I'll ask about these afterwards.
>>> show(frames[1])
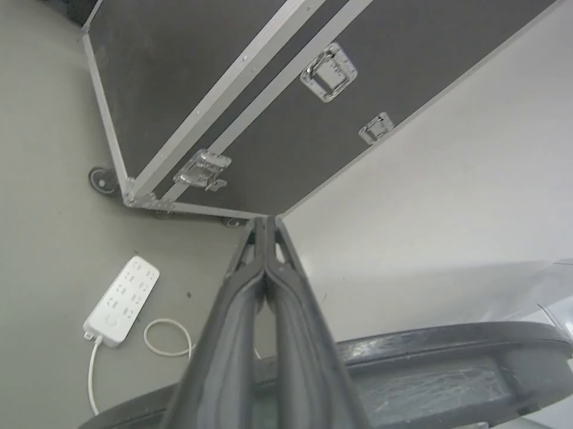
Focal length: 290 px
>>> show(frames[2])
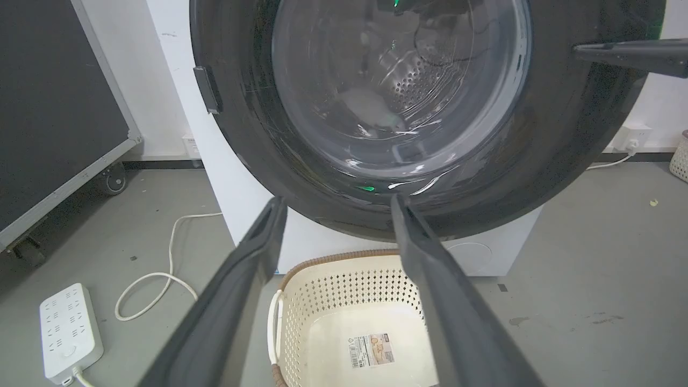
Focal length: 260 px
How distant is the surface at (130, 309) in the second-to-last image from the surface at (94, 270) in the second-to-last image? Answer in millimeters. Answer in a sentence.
The surface at (94, 270) in the second-to-last image and the surface at (130, 309) in the second-to-last image are 148 millimetres apart.
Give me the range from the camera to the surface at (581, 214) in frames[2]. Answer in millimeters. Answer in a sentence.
Measured from the camera, the surface at (581, 214) in frames[2] is 779 millimetres away.
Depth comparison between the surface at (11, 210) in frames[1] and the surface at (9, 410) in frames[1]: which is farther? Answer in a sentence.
Between the surface at (9, 410) in frames[1] and the surface at (11, 210) in frames[1], the one that lies farther from the camera is the surface at (11, 210) in frames[1].
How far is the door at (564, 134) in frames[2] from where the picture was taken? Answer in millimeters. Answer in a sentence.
The distance from the camera to the door at (564, 134) in frames[2] is 323 millimetres.
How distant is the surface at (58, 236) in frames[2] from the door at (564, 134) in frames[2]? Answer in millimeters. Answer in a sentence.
The straight-line distance between the door at (564, 134) in frames[2] and the surface at (58, 236) in frames[2] is 1361 millimetres.
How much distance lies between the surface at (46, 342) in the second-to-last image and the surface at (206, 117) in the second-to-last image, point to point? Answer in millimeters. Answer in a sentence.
Measured in 3D, the distance from the surface at (46, 342) in the second-to-last image to the surface at (206, 117) in the second-to-last image is 605 millimetres.
